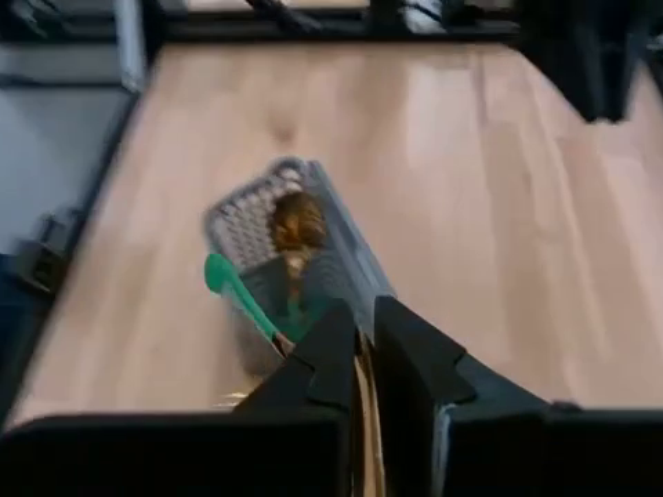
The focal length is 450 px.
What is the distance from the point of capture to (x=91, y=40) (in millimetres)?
765

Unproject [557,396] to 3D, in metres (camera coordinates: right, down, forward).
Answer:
(0.204, 0.134, 0.411)

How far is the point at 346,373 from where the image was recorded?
0.070 m

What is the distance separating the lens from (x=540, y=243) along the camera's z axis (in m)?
0.493

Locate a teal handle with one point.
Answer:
[241,300]

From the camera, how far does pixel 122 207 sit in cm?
54.0

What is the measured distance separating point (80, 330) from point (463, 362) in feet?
1.592

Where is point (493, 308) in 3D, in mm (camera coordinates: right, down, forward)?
(163, 60, 457)

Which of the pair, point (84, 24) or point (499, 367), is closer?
point (499, 367)

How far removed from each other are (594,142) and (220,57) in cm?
53.4

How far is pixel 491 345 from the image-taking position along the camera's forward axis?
43.8cm

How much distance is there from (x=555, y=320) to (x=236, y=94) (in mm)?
496

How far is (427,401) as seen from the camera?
66mm

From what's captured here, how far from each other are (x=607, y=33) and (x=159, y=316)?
0.447 m

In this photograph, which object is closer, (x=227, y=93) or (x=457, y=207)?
(x=457, y=207)

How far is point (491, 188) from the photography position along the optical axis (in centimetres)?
53.4

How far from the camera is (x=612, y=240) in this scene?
49.2cm

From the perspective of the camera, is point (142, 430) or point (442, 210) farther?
point (442, 210)
